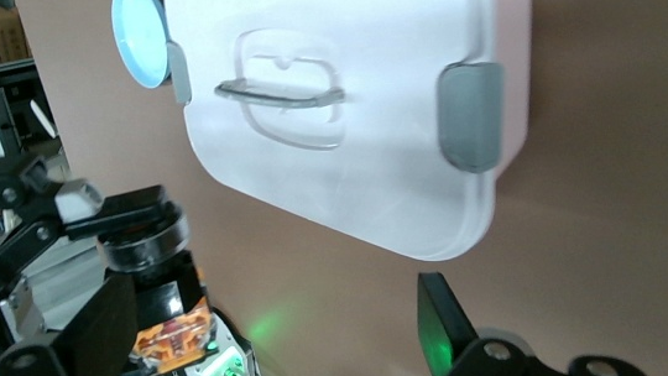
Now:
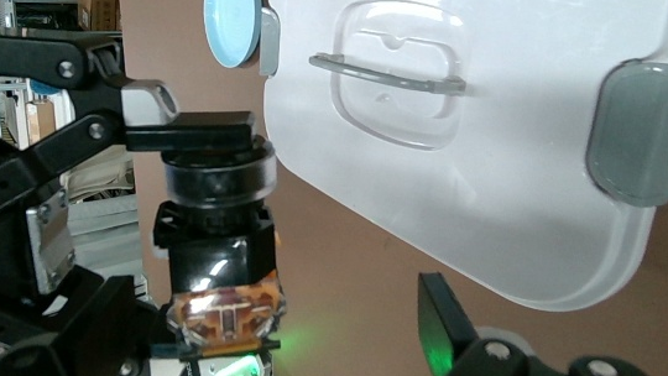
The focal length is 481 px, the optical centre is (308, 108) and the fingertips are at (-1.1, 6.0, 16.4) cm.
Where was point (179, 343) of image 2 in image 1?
[142, 368]
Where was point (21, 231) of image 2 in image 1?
out of view
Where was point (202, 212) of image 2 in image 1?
[137, 273]
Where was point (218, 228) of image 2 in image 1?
[152, 280]
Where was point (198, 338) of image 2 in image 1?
[155, 361]
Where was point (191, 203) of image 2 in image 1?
[127, 269]
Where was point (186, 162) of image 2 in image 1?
[117, 240]
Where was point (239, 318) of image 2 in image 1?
[183, 339]
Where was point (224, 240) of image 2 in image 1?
[159, 288]
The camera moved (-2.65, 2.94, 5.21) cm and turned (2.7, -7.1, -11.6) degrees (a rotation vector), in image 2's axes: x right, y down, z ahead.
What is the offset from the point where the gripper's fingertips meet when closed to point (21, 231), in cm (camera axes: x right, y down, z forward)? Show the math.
In image 1: out of view, so can't triangulate
Estimated depth ≈ 20.3 cm
Right of the camera ≈ -12.3 cm
Down from the camera ≈ 5.3 cm
Offset = (right, down, depth) - fingertips = (-12.3, 5.3, 20.3) - (-1.1, 6.0, 16.4) = (-11.2, -0.7, 3.9) cm
Between the fingers? no
